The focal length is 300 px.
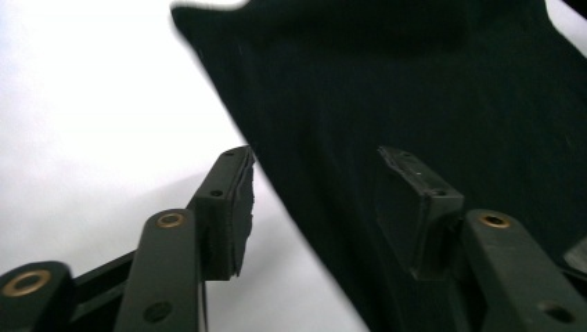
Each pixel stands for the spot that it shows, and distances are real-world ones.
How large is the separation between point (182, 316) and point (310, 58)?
9.44 inches

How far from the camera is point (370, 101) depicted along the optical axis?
0.249m

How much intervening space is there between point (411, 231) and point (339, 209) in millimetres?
132

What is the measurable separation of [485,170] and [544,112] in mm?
103

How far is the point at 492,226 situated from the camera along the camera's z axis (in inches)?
2.62

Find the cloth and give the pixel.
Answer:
[416,83]

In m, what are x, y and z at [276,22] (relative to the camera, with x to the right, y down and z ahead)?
(-0.014, -0.118, 0.247)

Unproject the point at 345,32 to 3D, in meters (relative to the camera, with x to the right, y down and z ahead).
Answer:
(0.046, -0.117, 0.263)

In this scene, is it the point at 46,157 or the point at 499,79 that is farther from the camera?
the point at 499,79

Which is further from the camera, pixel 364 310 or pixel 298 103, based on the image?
pixel 298 103

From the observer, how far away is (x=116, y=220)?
17.1 centimetres

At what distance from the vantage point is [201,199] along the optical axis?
0.076 meters

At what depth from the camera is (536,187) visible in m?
0.256

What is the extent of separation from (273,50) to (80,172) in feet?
0.541

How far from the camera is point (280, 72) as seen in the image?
24.4cm

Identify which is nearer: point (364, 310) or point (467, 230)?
point (467, 230)

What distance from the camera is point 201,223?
77mm

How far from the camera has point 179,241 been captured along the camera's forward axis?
0.216ft
